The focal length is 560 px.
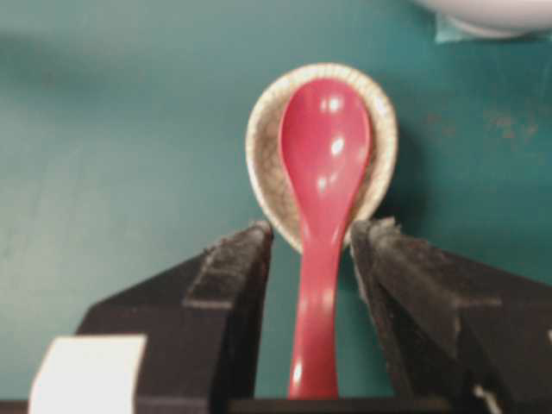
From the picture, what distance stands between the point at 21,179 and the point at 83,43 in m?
0.087

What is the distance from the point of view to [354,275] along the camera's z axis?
0.232 meters

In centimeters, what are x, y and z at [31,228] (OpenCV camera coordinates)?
(-11.4, 0.6, 26.4)

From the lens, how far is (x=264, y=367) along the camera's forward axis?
22.2 centimetres

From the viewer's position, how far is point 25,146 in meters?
0.286

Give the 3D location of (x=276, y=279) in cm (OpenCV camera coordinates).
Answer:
(0.2, 2.7, 23.7)

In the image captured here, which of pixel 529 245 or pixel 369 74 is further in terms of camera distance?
pixel 369 74

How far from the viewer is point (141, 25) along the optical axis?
1.023 feet

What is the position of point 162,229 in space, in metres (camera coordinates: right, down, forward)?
(-0.050, 0.007, 0.255)

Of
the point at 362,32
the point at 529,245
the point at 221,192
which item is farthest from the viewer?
the point at 362,32

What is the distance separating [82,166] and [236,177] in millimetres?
79

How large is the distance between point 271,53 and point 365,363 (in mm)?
163

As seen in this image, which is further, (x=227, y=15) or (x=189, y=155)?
(x=227, y=15)

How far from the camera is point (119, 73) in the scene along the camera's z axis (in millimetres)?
299

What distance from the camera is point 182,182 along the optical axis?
264 millimetres

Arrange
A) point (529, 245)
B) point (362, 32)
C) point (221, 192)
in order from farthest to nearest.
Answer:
point (362, 32) → point (221, 192) → point (529, 245)

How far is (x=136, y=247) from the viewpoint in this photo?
252 mm

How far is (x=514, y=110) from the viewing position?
0.838ft

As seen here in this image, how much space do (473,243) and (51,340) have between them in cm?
18.3

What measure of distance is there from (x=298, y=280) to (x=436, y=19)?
6.04 inches

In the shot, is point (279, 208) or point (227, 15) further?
point (227, 15)

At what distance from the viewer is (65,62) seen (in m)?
0.307

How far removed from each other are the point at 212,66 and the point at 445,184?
0.436 ft
